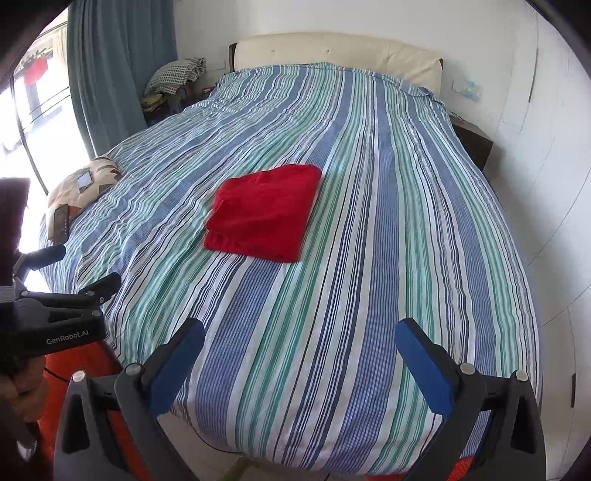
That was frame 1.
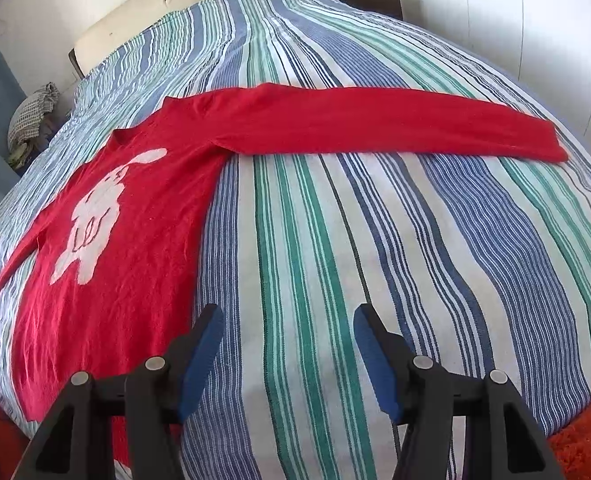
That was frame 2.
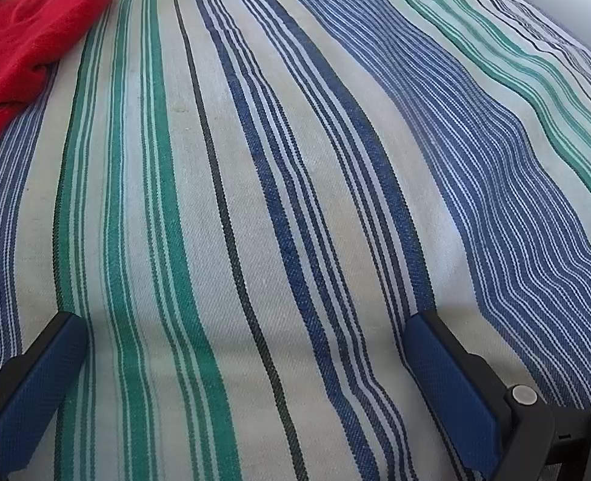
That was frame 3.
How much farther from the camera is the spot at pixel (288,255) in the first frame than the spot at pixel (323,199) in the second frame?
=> 18.4 cm
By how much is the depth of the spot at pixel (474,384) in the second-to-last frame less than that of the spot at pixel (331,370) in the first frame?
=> 20.9 cm
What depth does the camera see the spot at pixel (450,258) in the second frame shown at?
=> 14.3 cm
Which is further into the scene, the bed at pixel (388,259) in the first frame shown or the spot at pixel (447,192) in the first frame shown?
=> the spot at pixel (447,192) in the first frame shown
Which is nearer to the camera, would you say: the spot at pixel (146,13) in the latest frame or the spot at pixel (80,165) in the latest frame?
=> the spot at pixel (80,165) in the latest frame
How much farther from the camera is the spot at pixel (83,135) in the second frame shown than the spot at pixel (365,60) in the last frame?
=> 48.3 cm
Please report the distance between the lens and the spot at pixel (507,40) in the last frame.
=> 17.3 cm
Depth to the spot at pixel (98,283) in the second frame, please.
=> 20.2 cm
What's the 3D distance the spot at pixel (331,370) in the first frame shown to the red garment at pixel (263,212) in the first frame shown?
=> 29.6 cm
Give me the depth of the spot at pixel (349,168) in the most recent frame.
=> 11.7 cm
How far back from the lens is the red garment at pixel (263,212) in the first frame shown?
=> 41.9 cm
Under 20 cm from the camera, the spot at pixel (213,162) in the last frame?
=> yes
